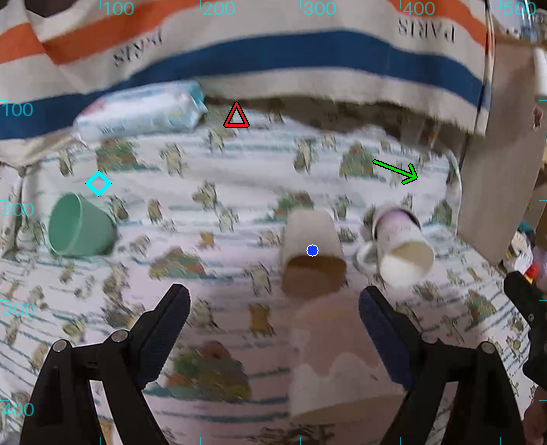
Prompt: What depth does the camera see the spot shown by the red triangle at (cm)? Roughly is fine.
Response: Roughly 39 centimetres

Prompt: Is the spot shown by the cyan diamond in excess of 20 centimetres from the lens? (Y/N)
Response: Y

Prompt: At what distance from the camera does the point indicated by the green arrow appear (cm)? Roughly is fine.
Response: Roughly 42 centimetres

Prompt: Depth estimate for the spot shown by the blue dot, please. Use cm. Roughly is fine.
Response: Roughly 24 centimetres

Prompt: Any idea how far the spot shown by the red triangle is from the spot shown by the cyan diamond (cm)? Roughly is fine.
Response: Roughly 27 centimetres

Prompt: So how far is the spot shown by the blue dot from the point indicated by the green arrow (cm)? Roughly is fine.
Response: Roughly 34 centimetres

